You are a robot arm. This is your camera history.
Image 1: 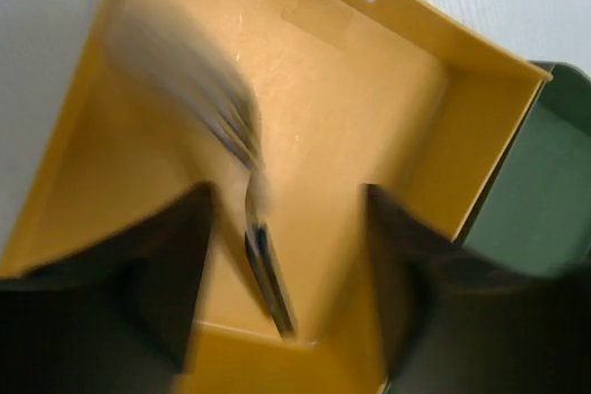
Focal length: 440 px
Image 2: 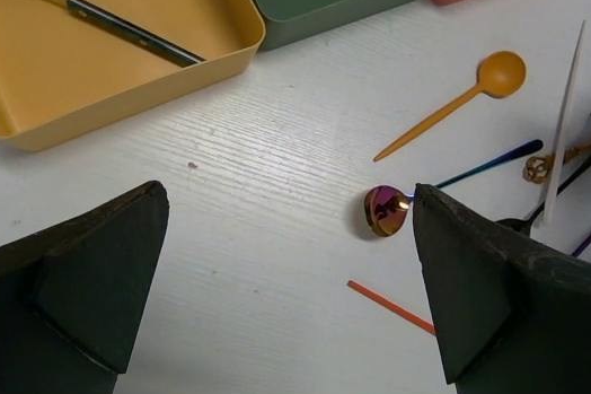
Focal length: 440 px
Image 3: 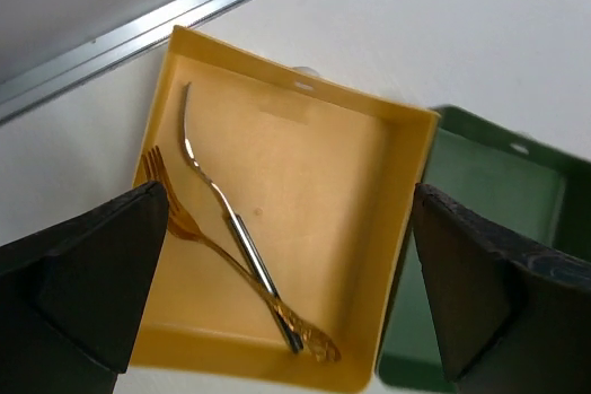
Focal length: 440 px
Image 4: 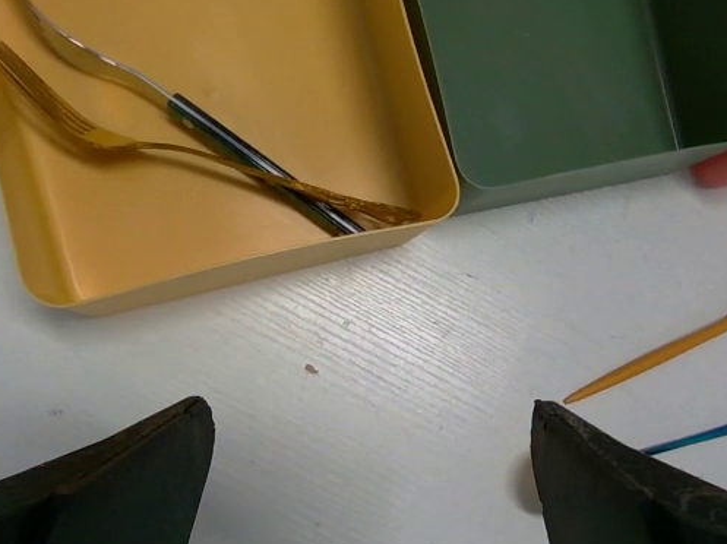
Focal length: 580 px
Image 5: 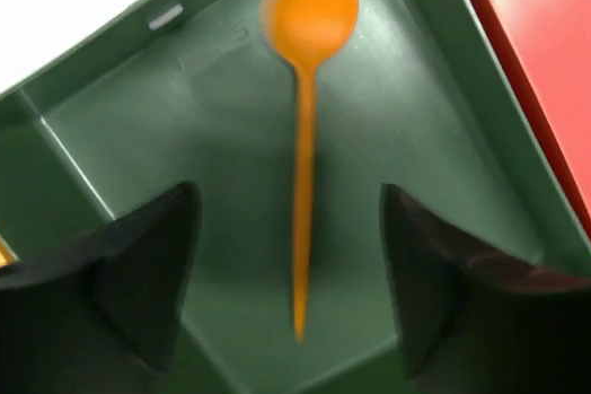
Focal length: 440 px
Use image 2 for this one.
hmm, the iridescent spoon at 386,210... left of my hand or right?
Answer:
right
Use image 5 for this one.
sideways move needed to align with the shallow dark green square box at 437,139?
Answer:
right: 6.7cm
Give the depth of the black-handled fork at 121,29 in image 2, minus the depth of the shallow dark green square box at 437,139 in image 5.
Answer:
11.7cm
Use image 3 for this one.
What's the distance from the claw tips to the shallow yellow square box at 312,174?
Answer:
approx. 19.6cm
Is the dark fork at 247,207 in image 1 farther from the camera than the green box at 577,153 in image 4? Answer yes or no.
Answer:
no
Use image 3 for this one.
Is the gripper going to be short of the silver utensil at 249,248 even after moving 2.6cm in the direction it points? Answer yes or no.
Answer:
yes
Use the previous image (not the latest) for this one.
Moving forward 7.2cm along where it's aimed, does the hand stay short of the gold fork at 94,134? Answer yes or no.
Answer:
yes
